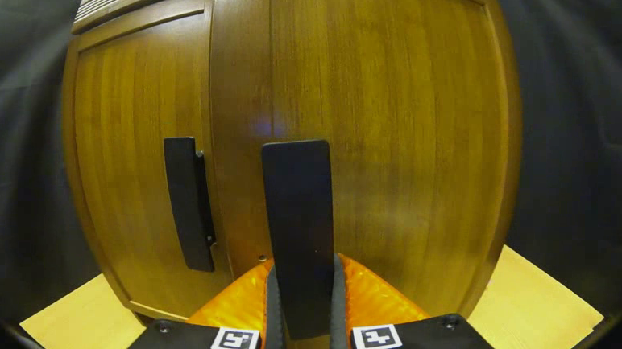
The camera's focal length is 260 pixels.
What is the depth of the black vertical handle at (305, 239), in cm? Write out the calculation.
Physical size: about 3.1 cm
Edge pixels: (271, 242), (333, 238)
Size in pixels = sqrt((333 - 271)^2 + (242 - 238)^2) = 62 px
Depth = focal length * physical size / size in pixels = 260 * 3.1 / 62 = 13.0 cm
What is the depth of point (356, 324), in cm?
7.7
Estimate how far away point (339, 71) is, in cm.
17.4
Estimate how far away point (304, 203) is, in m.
0.12
